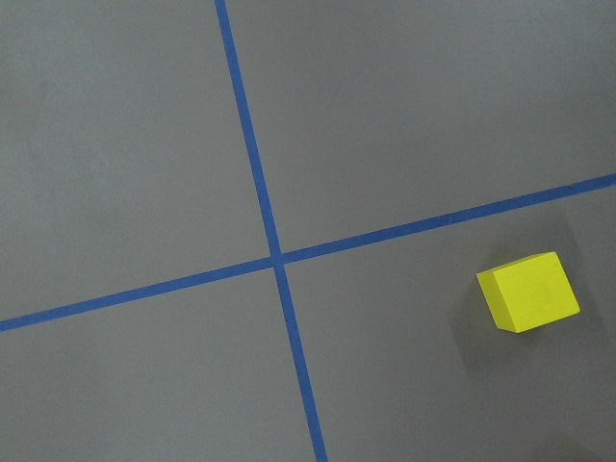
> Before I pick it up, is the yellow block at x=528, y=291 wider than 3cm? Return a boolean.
true
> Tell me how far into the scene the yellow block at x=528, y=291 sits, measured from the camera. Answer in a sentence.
Its depth is about 34.3cm.
